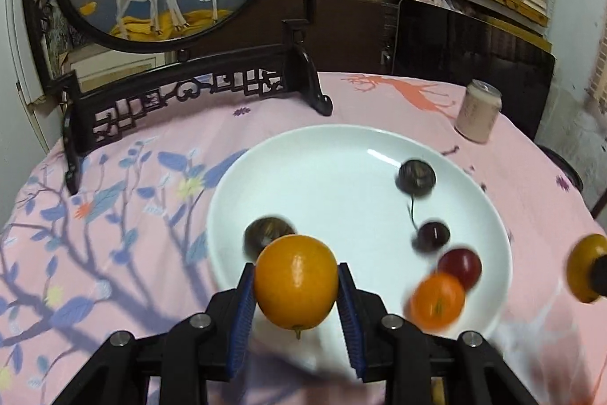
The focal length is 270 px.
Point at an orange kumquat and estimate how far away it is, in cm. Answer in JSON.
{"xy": [296, 281], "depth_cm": 10.0}
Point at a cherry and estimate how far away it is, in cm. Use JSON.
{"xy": [433, 235], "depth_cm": 19.7}
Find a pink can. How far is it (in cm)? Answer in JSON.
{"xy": [478, 111], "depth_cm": 33.3}
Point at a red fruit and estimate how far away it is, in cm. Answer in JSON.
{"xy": [460, 267], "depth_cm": 16.3}
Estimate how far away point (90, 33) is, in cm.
21.3
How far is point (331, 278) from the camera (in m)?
0.11
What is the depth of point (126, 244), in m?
0.21
